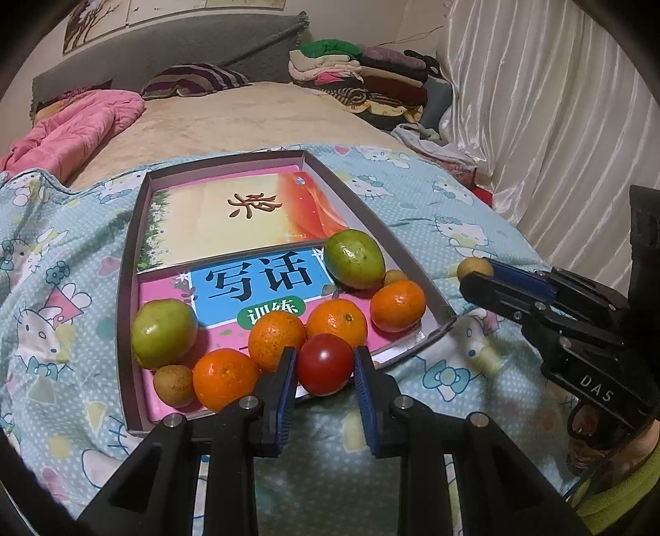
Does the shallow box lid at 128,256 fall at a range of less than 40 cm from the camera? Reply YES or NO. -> YES
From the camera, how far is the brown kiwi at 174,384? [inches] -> about 4.4 in
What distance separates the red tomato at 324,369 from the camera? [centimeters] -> about 10.5 cm
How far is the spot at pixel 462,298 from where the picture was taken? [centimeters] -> about 22.0 cm
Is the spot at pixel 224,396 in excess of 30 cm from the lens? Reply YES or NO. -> NO
